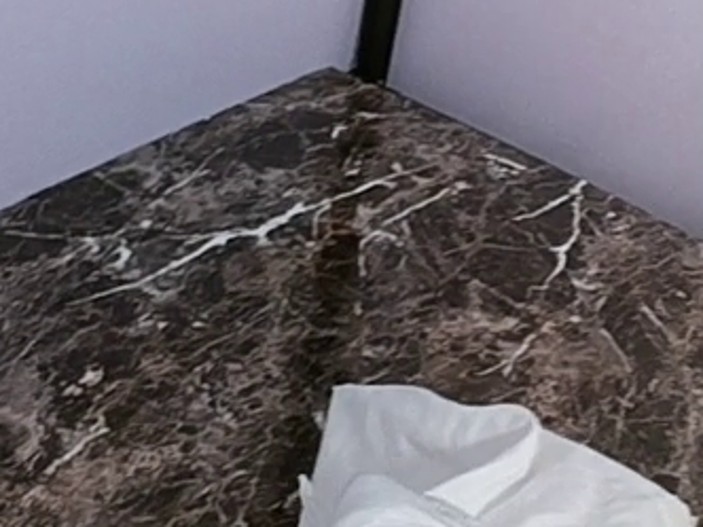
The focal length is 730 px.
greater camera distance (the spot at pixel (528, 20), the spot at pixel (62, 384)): The spot at pixel (528, 20)
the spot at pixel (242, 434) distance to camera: 0.37 m
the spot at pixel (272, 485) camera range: 0.35 m
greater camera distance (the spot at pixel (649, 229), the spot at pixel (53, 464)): The spot at pixel (649, 229)
